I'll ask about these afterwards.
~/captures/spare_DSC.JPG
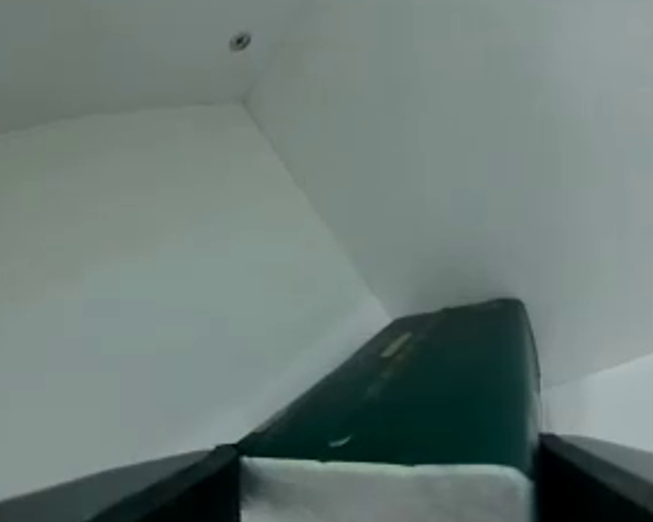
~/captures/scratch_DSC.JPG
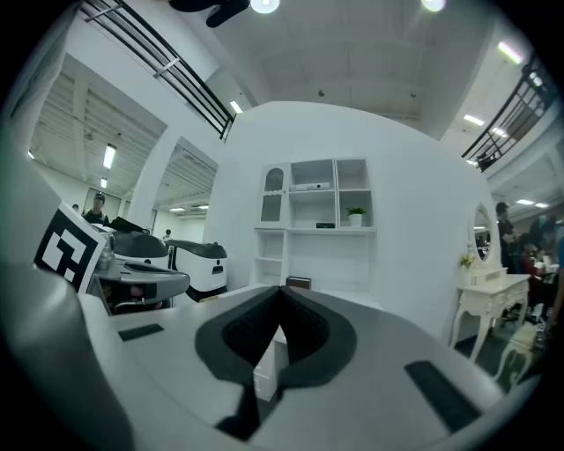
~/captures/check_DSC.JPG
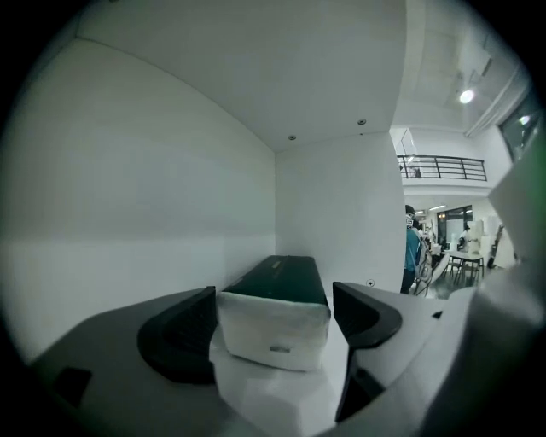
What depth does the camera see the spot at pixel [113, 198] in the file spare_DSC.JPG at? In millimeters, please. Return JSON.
{"answer_mm": 169}

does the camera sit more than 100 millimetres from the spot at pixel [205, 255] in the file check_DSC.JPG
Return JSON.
{"answer": true}

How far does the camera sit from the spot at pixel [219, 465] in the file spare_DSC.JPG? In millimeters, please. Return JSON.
{"answer_mm": 88}

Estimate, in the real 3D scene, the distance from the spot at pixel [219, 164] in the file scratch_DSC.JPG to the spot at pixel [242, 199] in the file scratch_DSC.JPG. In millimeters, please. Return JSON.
{"answer_mm": 955}

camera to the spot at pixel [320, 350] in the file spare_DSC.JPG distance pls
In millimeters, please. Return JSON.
{"answer_mm": 201}

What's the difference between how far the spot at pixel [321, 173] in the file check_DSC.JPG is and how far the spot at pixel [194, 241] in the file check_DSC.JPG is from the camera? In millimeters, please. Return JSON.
{"answer_mm": 105}

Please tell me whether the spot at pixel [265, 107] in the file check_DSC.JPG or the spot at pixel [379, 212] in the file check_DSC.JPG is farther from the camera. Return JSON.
{"answer": "spot at pixel [379, 212] in the file check_DSC.JPG"}

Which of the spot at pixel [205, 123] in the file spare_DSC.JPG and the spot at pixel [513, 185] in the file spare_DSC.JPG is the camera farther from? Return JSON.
{"answer": "spot at pixel [205, 123] in the file spare_DSC.JPG"}

